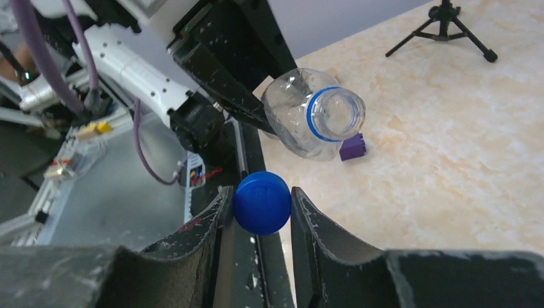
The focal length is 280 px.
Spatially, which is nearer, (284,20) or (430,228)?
(430,228)

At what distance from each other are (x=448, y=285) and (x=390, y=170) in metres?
0.426

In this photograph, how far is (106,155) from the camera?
0.740 m

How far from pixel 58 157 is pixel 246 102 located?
0.809 metres

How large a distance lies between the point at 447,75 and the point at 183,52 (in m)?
0.498

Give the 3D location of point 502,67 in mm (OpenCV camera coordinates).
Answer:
(395, -152, 470)

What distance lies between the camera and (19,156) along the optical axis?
67.79 inches

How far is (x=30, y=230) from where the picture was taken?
65.1cm

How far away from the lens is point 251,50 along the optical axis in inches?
8.72

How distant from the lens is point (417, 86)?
1.671 ft

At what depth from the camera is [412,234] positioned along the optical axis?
358 mm

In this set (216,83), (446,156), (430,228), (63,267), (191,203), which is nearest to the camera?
(63,267)

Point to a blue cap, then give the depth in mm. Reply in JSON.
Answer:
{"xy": [262, 204], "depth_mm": 116}

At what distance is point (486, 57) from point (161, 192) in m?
0.665

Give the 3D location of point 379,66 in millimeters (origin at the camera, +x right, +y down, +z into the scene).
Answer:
(226, -189, 583)

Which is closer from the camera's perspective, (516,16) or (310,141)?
(310,141)

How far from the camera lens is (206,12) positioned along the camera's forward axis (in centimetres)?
18.3

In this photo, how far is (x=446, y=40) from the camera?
0.544 meters
